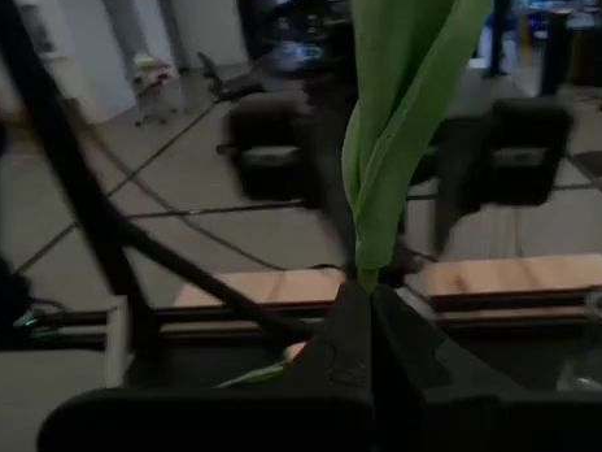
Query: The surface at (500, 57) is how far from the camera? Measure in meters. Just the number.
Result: 1.290
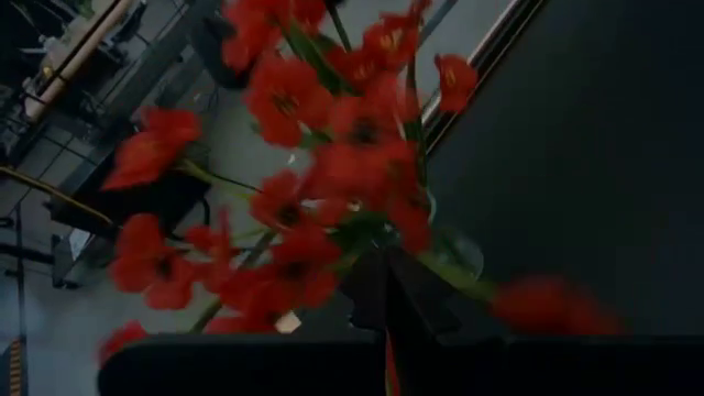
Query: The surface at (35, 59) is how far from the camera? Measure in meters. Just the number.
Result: 2.141
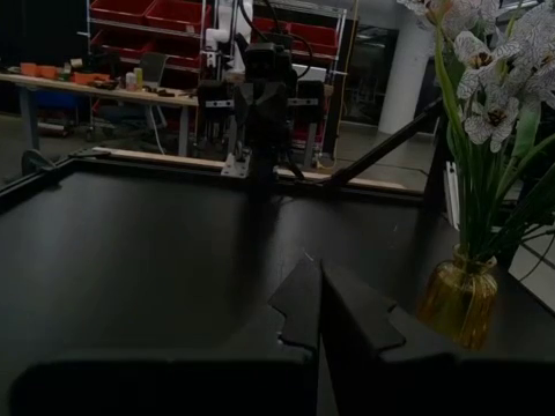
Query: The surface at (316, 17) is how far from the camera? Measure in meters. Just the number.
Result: 4.666
